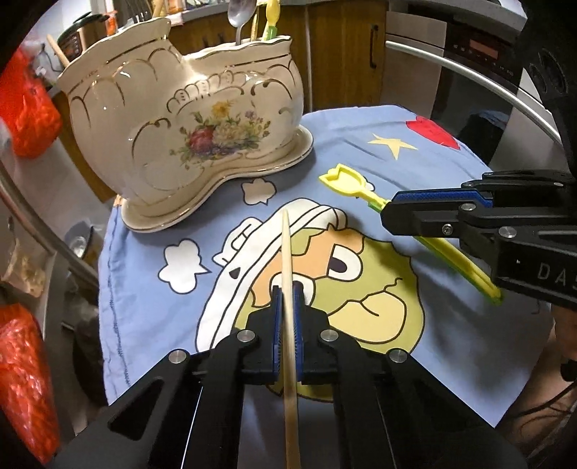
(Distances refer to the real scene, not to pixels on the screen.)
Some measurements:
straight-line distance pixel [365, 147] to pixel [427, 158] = 7.4cm.
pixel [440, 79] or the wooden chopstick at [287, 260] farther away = Pixel [440, 79].
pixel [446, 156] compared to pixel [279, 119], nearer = Pixel [279, 119].
